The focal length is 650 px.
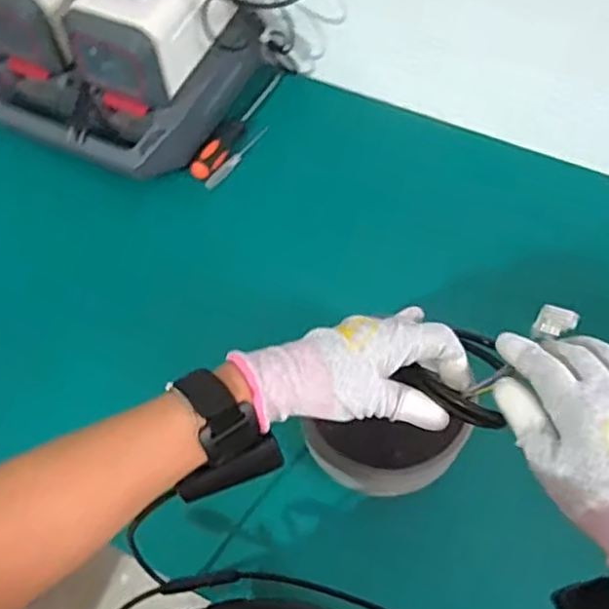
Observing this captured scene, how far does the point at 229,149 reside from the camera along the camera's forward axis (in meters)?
0.80

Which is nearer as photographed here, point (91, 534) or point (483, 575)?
point (91, 534)

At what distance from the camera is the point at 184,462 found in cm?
35.0

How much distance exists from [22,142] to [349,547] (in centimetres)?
65.3

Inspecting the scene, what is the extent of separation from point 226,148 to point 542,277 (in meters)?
0.44

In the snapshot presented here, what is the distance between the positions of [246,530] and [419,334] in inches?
11.34

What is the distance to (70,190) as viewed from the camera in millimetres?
956

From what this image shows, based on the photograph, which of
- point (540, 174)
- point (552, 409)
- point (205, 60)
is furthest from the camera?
point (540, 174)

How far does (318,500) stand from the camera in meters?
0.58

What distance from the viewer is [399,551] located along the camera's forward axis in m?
0.59

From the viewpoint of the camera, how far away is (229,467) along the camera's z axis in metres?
0.40

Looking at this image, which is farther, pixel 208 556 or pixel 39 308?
pixel 39 308

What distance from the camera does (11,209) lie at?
903 mm

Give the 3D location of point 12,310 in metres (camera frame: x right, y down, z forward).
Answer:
(-0.441, 0.011, 0.971)

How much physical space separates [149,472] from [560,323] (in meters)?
0.26

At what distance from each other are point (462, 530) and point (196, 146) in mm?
508

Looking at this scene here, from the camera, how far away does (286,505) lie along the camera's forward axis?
581 millimetres

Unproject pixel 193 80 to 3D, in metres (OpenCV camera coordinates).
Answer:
(-0.124, -0.246, 0.741)

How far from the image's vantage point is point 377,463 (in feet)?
1.71

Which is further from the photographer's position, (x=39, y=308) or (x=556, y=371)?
(x=39, y=308)

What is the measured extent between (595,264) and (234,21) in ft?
1.75

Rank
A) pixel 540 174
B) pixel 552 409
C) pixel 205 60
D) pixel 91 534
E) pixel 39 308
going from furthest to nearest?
1. pixel 39 308
2. pixel 540 174
3. pixel 205 60
4. pixel 552 409
5. pixel 91 534

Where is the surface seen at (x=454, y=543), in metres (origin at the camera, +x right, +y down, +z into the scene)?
(0.137, 0.221, 0.587)
